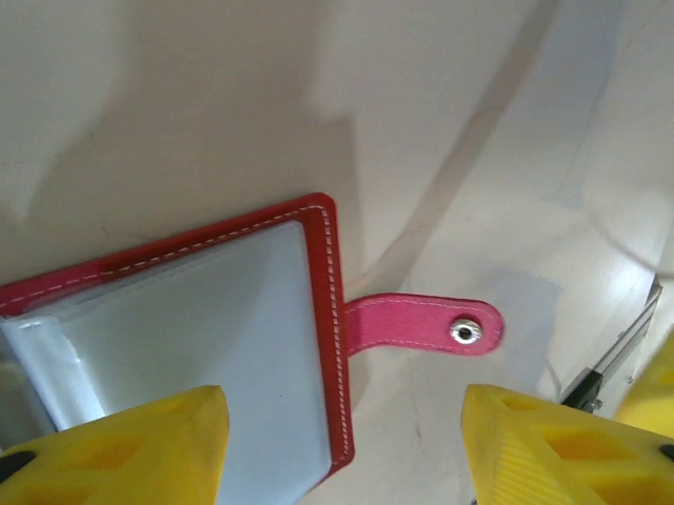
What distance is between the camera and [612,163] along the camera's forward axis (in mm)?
274

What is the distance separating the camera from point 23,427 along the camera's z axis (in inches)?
3.16

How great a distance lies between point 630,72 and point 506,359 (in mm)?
188

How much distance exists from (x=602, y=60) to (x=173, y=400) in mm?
253

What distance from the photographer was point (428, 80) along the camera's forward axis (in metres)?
0.13

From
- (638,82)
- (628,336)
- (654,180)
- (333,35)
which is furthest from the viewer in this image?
(628,336)

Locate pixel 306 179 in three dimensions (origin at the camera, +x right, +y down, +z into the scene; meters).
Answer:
(-0.008, -0.020, 0.113)

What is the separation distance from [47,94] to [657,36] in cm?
32.9

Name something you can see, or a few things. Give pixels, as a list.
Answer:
- glossy greyish clear sleeve [212,316]

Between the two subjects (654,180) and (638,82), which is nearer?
(638,82)

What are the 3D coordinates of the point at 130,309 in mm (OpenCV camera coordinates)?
(-42, 12, 84)

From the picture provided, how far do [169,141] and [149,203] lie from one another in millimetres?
14

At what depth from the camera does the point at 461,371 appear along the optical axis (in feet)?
0.71

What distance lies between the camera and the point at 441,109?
0.14m

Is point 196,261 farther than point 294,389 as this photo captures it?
No

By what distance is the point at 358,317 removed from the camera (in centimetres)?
14.4

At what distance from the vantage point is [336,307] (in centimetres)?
12.7

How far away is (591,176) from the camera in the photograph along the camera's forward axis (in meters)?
0.26
